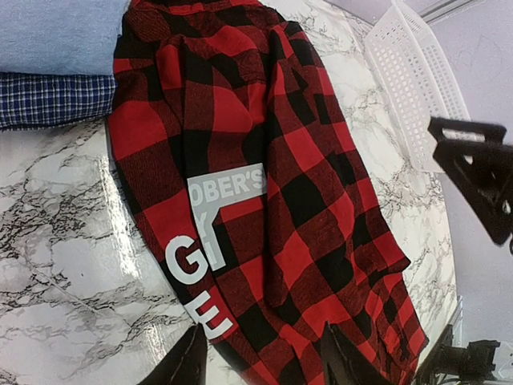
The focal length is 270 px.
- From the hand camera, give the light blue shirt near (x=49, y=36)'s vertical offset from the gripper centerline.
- 124 mm up
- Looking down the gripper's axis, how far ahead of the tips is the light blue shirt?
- approximately 57 mm
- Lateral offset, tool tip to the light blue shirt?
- 111 mm to the left
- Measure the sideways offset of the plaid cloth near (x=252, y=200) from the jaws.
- 9 mm to the left
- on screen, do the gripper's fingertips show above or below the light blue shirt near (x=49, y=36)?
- below
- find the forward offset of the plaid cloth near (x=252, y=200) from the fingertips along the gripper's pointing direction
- approximately 140 mm
